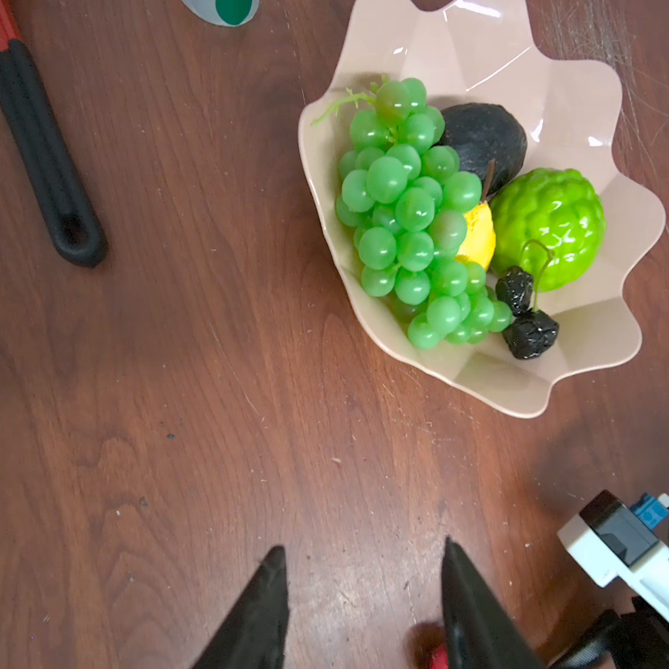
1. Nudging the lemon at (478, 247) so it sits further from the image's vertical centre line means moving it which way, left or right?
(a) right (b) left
(a)
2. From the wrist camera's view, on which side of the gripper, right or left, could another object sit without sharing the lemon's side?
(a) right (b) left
(b)
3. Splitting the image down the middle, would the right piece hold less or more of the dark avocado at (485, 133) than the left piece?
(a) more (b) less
(a)
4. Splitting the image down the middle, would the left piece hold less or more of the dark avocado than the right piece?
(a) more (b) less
(b)
